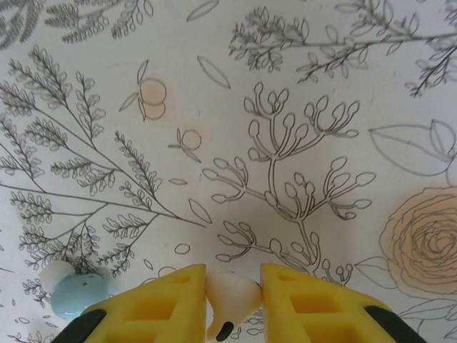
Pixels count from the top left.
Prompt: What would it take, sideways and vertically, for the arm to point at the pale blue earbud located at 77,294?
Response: 5.8 centimetres to the left and 1.3 centimetres down

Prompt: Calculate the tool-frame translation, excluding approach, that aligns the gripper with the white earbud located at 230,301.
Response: 0.1 centimetres to the left and 0.5 centimetres down

